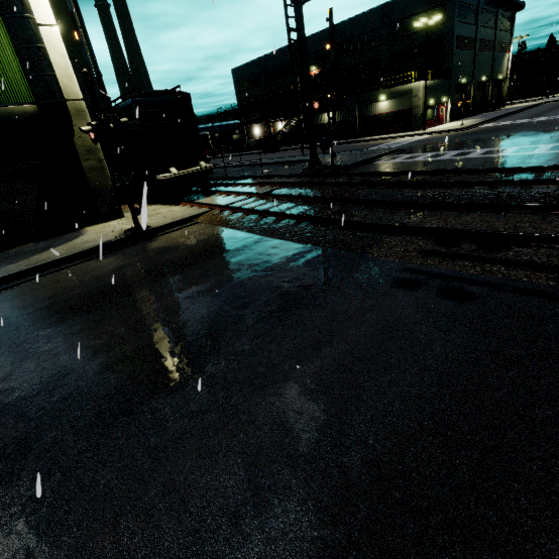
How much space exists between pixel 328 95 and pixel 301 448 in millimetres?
18920

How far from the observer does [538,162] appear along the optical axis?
507 inches

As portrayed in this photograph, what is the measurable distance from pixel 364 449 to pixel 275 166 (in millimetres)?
29327

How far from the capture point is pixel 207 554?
8.04 ft

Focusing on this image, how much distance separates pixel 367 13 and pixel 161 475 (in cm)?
5536

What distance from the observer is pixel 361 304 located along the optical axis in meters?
5.33

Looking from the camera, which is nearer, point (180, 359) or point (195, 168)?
point (180, 359)

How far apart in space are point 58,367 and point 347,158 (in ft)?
70.5

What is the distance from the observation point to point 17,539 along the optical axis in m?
2.75

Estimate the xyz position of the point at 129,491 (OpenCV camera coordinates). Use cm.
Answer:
(-138, 196, 299)

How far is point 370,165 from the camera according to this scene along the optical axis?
1936 cm

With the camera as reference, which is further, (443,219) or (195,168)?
(195,168)

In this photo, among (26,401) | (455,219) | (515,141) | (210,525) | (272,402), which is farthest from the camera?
(515,141)

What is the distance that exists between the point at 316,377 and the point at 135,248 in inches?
346

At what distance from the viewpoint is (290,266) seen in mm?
7220

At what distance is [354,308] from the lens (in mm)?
5251

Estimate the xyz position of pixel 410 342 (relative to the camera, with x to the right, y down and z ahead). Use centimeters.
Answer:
(171, 82, 428)

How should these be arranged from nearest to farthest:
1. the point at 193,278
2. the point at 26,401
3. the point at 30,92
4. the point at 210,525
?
the point at 210,525, the point at 26,401, the point at 193,278, the point at 30,92

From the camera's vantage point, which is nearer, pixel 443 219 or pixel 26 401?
pixel 26 401

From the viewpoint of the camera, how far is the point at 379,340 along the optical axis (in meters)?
4.42

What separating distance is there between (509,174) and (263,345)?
1112cm

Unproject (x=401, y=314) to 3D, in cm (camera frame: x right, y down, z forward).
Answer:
(183, 52, 490)

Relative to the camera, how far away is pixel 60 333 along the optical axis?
19.8ft
